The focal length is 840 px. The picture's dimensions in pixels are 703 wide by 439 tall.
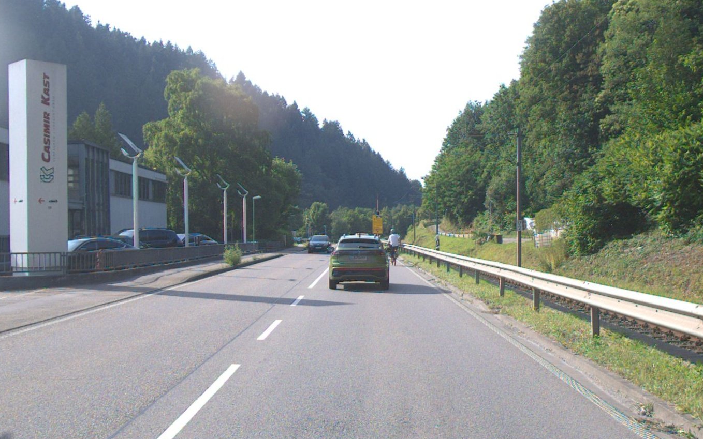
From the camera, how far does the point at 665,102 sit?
40.4 m

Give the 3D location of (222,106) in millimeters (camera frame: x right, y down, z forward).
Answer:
(-11376, -9584, 74800)

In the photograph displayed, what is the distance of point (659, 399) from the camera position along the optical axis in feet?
24.3

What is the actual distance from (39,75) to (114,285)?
612cm

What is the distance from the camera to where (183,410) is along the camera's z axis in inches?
288

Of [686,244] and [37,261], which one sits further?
[686,244]

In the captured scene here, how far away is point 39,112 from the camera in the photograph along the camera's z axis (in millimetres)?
24333

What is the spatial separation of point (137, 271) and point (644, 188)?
22.8 m

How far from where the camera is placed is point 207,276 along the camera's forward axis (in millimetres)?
29556

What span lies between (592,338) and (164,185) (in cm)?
6100

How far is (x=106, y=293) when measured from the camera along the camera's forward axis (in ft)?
68.3

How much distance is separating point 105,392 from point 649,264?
1185 inches

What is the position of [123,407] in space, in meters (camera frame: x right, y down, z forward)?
(-2.00, 1.58, 7.43)

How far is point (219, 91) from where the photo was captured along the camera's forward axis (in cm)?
7514

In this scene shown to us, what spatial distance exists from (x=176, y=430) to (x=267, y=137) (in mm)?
72742

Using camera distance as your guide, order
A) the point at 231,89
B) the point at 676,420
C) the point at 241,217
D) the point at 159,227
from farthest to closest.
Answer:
the point at 231,89 → the point at 241,217 → the point at 159,227 → the point at 676,420

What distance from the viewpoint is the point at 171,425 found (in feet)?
22.1

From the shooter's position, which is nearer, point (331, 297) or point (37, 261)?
point (331, 297)

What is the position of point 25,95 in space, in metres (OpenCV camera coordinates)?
(-9.22, -3.35, 24.14)

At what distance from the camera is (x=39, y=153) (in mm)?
24335

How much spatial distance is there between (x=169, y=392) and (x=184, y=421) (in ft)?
4.31

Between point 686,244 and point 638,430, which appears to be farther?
point 686,244

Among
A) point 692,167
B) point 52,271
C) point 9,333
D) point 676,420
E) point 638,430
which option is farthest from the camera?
point 692,167
